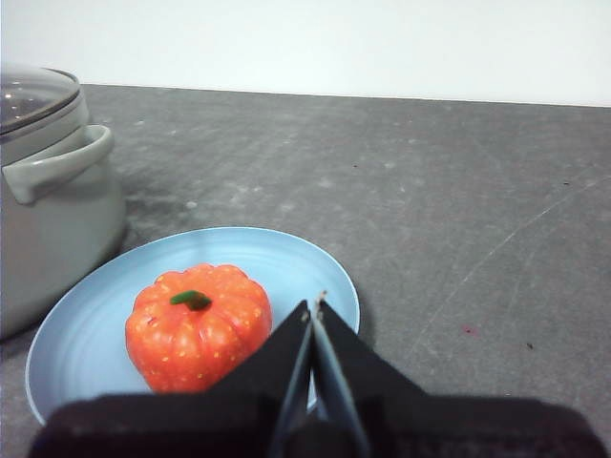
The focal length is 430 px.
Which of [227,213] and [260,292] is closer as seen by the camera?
[260,292]

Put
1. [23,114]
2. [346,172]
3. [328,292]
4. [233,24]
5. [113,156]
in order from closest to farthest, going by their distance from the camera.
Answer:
[328,292] → [23,114] → [346,172] → [113,156] → [233,24]

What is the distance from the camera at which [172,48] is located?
0.820 meters

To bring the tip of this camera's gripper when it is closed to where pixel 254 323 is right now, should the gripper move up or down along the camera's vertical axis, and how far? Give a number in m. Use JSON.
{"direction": "down", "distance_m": 0.026}

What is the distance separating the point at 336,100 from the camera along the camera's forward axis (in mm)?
745

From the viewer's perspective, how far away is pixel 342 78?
0.755 meters

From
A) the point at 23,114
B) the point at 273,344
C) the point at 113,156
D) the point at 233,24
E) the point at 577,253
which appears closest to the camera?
the point at 273,344

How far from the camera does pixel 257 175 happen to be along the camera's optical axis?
1.658 feet

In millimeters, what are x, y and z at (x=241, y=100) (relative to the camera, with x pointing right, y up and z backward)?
(-129, 227, -769)

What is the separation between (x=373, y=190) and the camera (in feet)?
1.509

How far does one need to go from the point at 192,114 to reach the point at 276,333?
0.674 m

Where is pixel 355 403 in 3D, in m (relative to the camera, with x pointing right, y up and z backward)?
(0.007, -0.030, -0.074)

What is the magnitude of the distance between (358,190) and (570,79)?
43.0 cm

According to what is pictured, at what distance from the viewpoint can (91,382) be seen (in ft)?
0.845

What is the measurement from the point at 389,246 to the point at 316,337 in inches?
10.61

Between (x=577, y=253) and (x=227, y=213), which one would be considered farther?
(x=227, y=213)

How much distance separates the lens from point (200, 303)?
0.230m

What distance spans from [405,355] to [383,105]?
0.520 m

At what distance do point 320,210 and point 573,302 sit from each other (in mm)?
227

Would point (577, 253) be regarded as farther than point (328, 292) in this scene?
Yes

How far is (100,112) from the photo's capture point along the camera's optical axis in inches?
29.05

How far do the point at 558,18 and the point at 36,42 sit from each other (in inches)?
38.41

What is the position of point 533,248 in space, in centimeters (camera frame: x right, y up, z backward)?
(18.3, -1.7, -36.0)

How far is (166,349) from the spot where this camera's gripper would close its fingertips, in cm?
11.8

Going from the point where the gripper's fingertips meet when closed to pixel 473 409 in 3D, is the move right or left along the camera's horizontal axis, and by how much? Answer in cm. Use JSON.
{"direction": "right", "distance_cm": 2.1}

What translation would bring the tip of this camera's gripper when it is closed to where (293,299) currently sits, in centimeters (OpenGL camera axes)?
(-1.4, -2.6, -18.0)

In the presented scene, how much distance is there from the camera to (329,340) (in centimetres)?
9.9
